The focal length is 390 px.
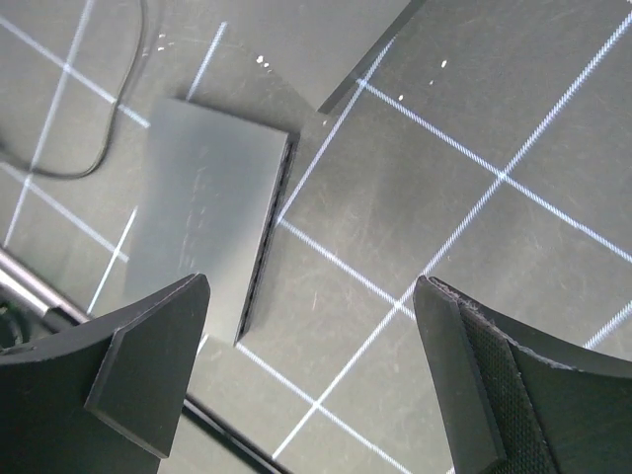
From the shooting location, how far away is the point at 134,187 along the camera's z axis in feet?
1.006

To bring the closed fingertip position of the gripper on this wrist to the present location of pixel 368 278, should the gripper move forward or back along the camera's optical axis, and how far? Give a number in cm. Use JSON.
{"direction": "forward", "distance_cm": 12.4}

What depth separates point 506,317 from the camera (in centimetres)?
9.9

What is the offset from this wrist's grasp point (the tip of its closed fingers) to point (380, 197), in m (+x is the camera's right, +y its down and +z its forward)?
(0.045, -0.044, 0.110)

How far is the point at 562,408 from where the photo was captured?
0.061 m

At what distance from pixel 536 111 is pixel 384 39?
99mm

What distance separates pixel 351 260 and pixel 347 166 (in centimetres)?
6.5

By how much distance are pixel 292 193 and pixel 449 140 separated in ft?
0.359

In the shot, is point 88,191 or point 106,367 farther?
point 88,191

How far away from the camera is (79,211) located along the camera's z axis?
32.5cm

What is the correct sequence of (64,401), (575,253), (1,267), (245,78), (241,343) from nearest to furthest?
(64,401) → (575,253) → (245,78) → (241,343) → (1,267)

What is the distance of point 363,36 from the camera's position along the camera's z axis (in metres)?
0.218

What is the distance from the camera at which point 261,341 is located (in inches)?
12.07

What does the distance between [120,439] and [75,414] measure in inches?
0.81

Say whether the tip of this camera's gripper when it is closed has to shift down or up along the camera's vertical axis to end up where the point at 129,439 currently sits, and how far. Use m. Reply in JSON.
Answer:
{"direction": "down", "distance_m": 0.029}

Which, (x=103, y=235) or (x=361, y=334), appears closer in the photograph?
(x=361, y=334)

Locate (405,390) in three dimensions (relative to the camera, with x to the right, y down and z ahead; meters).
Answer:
(0.065, 0.114, 0.284)

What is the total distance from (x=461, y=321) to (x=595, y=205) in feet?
0.595

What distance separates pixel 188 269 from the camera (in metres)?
0.280

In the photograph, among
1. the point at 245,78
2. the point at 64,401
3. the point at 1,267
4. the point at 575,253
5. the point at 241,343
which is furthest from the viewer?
the point at 1,267

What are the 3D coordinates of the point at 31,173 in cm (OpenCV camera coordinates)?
(-24.7, -5.5, 33.0)

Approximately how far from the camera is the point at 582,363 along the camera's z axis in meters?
0.065

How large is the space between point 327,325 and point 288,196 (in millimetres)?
100

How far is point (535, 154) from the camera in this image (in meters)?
0.230

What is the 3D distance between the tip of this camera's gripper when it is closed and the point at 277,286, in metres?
0.147

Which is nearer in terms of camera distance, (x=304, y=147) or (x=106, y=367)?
(x=106, y=367)

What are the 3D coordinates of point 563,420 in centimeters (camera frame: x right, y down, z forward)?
(3.9, 2.9, 6.1)
